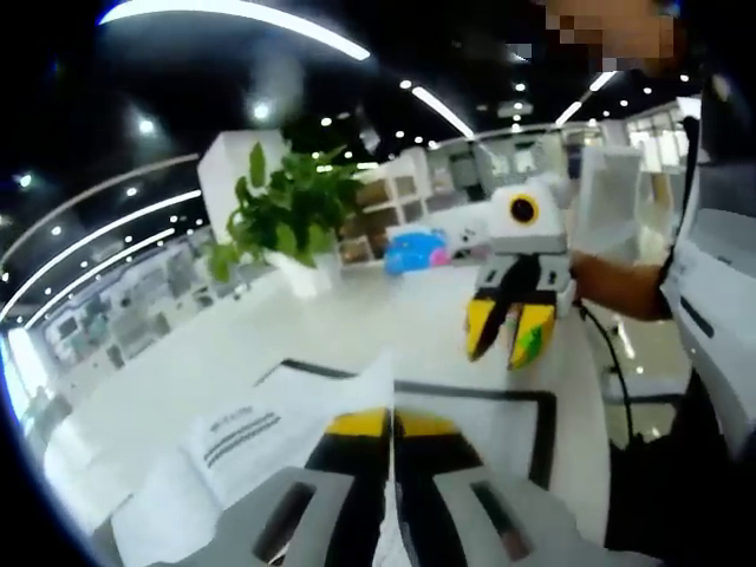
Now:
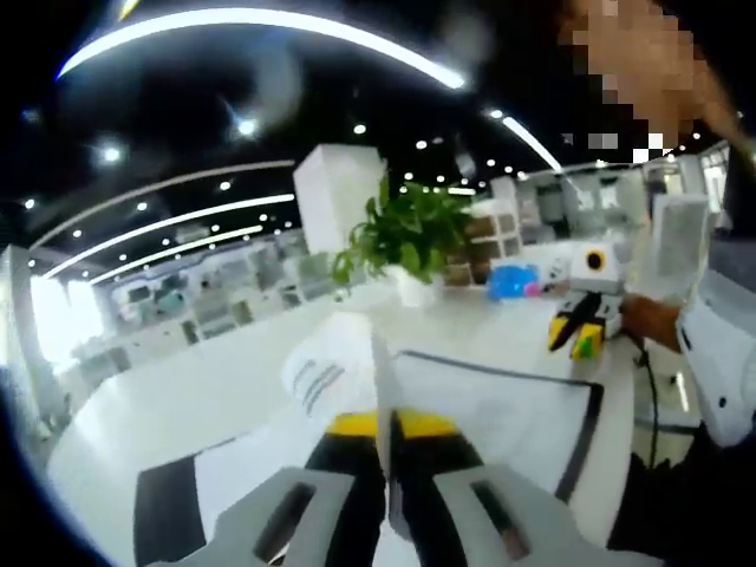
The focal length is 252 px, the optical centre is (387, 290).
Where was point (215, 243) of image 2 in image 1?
[131, 255]
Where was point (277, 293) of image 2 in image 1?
[190, 298]
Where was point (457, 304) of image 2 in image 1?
[357, 285]
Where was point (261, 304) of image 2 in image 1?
[176, 312]
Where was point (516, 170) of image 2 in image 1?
[427, 140]
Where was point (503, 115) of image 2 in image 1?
[410, 84]
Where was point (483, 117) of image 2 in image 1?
[387, 87]
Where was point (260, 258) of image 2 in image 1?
[174, 263]
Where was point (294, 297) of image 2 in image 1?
[207, 298]
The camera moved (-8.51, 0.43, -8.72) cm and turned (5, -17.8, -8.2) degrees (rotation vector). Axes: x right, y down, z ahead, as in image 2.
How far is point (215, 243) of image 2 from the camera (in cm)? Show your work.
Match in image 1: (131, 255)
Lens distortion: too large to triangulate
Estimated depth ≈ 402.5 cm
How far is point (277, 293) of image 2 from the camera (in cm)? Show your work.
Match in image 1: (190, 298)
Lens distortion: too large to triangulate
Estimated depth ≈ 255.0 cm
